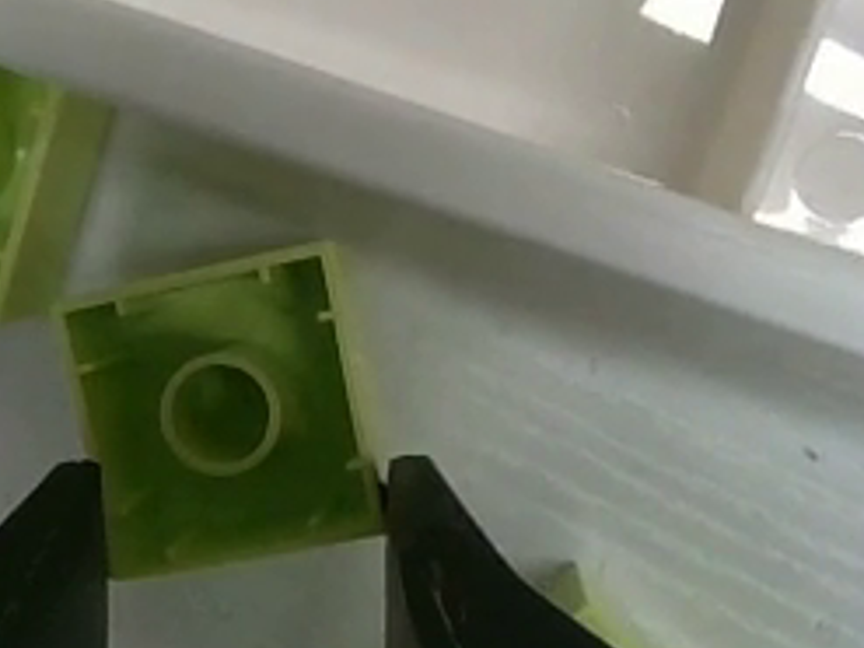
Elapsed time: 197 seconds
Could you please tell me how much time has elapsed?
197 seconds have elapsed.
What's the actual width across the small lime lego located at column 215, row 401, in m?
Approx. 0.029 m
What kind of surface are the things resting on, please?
A pale, whitish surface
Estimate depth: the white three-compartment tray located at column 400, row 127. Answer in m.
Approx. 0.104 m
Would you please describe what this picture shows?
A hollow green toy brick sits between two dark gripper fingers, with more green pieces and part of a white tray nearby.
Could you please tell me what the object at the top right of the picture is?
Part of a white tray
